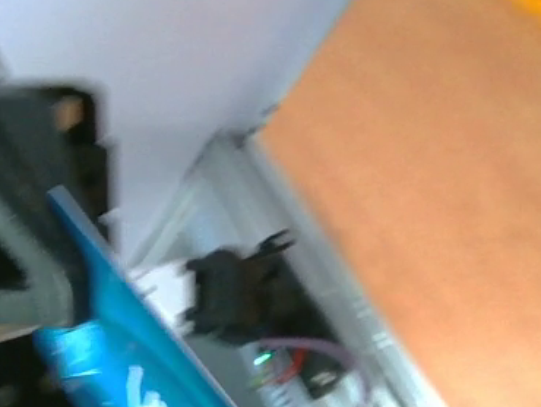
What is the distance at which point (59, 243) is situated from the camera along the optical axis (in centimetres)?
13.4

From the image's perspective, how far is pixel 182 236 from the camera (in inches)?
33.16

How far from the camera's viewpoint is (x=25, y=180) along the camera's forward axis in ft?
0.48

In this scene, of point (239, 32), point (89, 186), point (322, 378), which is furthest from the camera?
point (239, 32)

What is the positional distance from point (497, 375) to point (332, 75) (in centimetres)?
39.4

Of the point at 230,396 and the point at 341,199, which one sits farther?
the point at 230,396

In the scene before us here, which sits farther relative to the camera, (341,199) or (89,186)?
(341,199)

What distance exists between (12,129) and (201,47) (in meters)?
0.61

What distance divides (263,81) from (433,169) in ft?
1.11

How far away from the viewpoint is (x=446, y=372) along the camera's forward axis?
1.611 feet

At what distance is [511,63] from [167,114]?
44.5cm

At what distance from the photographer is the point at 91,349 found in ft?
0.45

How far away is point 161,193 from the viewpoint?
0.87 metres

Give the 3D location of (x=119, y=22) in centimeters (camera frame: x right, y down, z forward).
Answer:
(-17.3, -20.6, 68.8)

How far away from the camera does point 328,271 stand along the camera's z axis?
0.62m

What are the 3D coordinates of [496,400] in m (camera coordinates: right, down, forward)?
(0.186, 0.161, 0.452)

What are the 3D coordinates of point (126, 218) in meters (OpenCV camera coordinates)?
(-0.214, 0.024, 0.870)

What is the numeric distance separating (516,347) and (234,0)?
517 mm

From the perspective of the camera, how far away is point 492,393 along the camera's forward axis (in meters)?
0.46

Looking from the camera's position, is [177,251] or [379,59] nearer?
[379,59]

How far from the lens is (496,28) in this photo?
0.54 meters

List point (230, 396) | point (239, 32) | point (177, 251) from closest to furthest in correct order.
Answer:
point (230, 396)
point (239, 32)
point (177, 251)

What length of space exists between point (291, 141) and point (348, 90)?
0.10 metres
